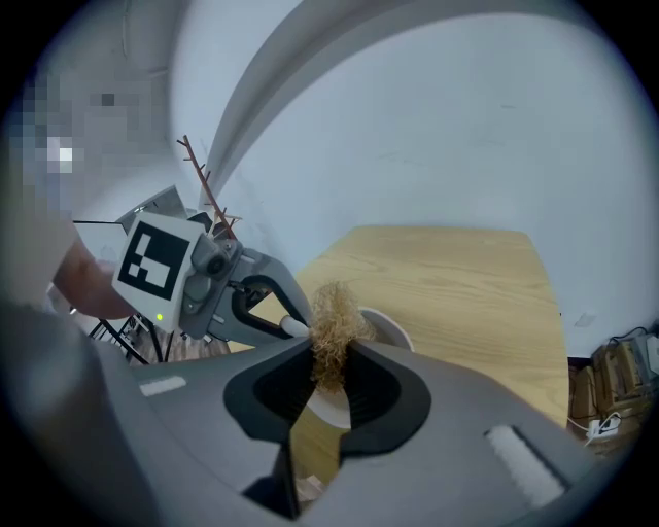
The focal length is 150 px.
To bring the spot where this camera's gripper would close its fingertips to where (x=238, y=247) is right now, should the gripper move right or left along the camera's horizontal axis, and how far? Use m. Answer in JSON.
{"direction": "left", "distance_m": 0.088}

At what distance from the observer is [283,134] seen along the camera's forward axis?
54.8 cm

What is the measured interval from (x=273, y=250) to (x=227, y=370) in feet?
4.605

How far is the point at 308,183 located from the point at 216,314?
2.160 ft

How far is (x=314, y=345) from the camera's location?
8.9cm

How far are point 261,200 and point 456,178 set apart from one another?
3.496 ft

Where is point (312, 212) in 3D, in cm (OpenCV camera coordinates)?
(-9.5, -23.9, 75.0)

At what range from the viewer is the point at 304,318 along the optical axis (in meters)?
0.150

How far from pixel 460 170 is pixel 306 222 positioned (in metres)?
0.712

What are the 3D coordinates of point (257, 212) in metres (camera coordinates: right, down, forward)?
(-0.568, -0.370, 1.106)

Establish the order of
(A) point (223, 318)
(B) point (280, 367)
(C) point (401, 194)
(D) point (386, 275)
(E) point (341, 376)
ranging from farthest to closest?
(C) point (401, 194), (D) point (386, 275), (A) point (223, 318), (E) point (341, 376), (B) point (280, 367)

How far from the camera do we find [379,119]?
1.126 feet

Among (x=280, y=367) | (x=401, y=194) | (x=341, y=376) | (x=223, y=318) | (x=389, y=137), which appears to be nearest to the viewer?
(x=280, y=367)

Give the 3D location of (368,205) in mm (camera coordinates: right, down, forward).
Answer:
(136, -205, 550)

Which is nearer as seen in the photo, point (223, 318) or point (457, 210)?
point (223, 318)

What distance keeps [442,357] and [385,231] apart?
424 mm

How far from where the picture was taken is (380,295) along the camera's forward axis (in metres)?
0.285

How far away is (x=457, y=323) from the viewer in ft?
0.595

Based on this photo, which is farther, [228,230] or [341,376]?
[228,230]

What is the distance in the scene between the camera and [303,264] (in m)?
1.151

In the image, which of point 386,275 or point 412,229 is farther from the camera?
point 412,229

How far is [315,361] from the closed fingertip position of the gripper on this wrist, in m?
0.022

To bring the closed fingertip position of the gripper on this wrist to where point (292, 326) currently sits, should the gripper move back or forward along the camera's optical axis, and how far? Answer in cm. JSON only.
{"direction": "forward", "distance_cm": 3.9}

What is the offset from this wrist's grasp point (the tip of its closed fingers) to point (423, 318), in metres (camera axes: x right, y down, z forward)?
(0.150, 0.038, 0.106)

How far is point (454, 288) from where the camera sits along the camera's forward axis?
23.2 cm

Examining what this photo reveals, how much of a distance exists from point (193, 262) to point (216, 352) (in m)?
1.778

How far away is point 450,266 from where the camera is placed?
10.94 inches
